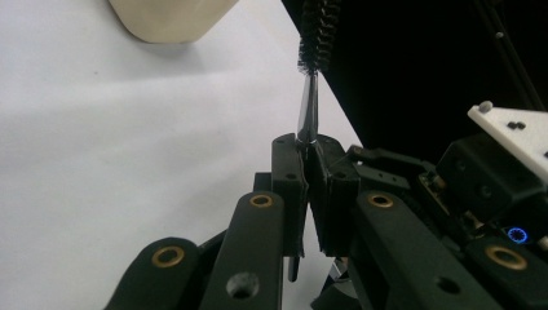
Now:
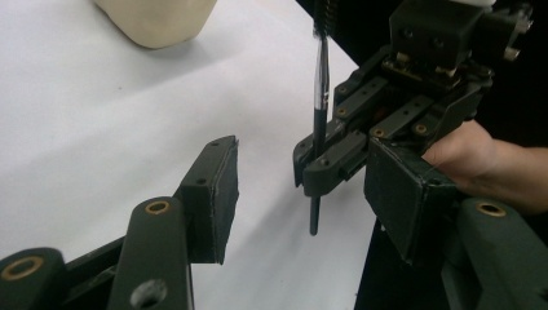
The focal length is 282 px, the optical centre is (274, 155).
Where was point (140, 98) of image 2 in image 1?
[115, 90]
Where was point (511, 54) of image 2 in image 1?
moved
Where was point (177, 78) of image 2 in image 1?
[163, 78]
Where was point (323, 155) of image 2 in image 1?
moved
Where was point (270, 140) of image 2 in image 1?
[244, 166]
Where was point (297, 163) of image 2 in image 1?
moved
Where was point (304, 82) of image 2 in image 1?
[290, 114]
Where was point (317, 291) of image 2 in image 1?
out of view
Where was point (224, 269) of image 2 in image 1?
hidden
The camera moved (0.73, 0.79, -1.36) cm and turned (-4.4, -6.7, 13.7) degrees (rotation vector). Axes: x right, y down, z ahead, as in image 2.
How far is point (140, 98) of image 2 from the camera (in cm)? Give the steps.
Match in image 1: (115, 90)
Lens distortion: small
Without the rotation = (115, 90) rotated by (4.4, 6.7, -13.7) degrees = (141, 106)
Shift in y = 106 - 98 = 8 px, too small to triangulate
Depth ≈ 21.8 cm
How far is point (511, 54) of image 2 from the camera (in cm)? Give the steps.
Match in image 1: it moved, so can't triangulate
Depth ≈ 14.7 cm
